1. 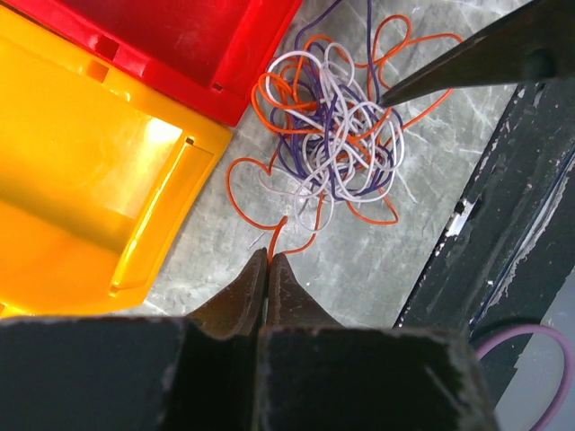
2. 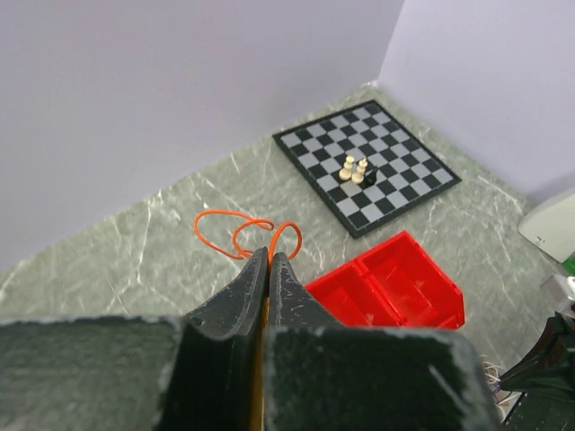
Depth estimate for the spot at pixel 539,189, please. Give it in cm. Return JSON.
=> {"estimate_cm": 81.8}
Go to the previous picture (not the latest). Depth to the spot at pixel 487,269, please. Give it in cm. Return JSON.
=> {"estimate_cm": 27.4}
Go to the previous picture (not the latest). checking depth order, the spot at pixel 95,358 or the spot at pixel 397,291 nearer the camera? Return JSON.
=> {"estimate": "spot at pixel 95,358"}
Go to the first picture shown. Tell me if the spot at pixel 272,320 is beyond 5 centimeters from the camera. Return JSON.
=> {"estimate": true}
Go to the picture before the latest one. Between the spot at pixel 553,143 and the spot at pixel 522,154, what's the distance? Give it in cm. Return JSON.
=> {"estimate_cm": 2.5}
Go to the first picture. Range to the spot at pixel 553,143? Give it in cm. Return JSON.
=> {"estimate_cm": 25.3}
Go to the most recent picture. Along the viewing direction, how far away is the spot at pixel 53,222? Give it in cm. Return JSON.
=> {"estimate_cm": 61.0}
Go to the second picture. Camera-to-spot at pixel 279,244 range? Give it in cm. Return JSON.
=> {"estimate_cm": 68.0}
